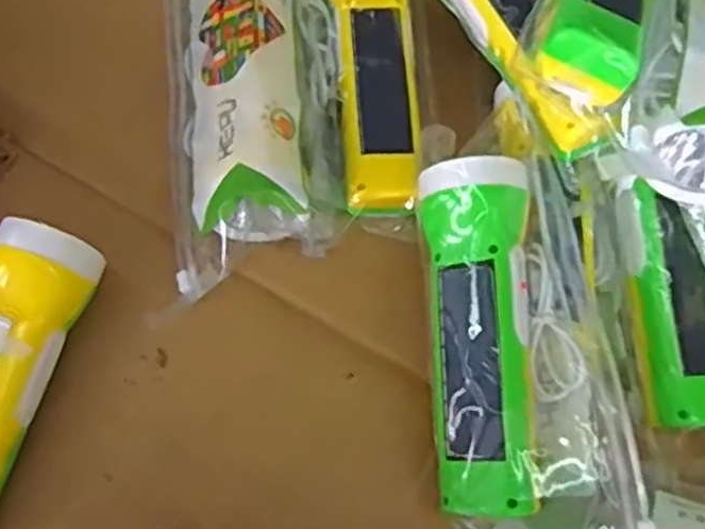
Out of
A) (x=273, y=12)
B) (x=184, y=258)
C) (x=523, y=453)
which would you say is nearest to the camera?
(x=523, y=453)

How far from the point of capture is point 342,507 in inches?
14.70

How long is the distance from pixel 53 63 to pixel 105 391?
232 millimetres

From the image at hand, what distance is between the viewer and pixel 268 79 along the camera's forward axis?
40.6 cm

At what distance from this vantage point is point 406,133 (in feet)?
1.399

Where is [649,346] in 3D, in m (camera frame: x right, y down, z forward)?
(0.147, 0.041, 0.407)

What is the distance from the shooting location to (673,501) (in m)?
0.365

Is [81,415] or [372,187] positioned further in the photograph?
[372,187]

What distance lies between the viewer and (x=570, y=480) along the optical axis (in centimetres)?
35.4

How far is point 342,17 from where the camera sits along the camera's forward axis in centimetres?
44.9

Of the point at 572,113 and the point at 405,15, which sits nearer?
the point at 572,113

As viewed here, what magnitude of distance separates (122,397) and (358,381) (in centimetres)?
12.0

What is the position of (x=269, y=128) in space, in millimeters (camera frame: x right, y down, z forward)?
(-43, -68, 392)

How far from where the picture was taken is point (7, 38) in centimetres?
48.4

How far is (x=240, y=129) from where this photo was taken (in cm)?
39.5

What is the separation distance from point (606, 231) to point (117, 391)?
270 mm

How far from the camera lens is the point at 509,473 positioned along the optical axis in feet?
1.154

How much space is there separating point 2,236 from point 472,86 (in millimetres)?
276

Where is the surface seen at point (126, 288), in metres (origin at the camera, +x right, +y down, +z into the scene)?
(-0.119, 0.013, 0.397)

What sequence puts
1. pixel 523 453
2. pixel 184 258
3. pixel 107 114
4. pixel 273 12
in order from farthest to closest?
pixel 107 114 > pixel 273 12 > pixel 184 258 > pixel 523 453

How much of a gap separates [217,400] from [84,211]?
12.9cm

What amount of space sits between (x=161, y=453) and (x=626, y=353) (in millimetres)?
238
